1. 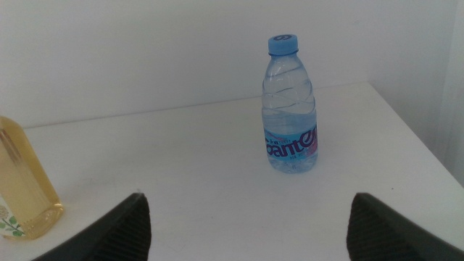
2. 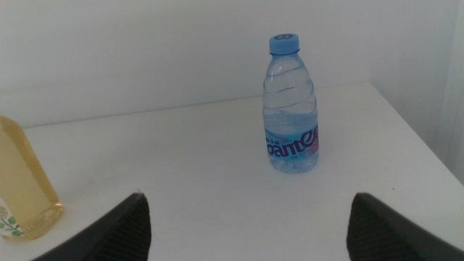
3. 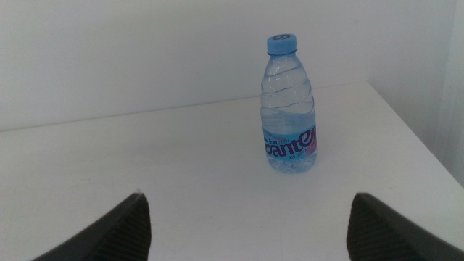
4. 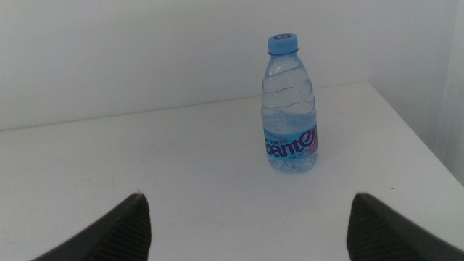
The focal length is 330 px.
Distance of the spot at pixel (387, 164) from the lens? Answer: about 40.0 cm
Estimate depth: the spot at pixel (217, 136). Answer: about 52.3 cm
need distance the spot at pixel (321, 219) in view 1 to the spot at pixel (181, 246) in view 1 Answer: about 14.8 cm
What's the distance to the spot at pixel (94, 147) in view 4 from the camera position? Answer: about 55.7 cm
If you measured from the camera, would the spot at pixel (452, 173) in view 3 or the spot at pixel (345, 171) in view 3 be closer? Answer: the spot at pixel (345, 171) in view 3
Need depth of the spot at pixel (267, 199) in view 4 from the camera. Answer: about 37.7 cm
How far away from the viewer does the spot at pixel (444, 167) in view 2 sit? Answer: about 37.9 cm
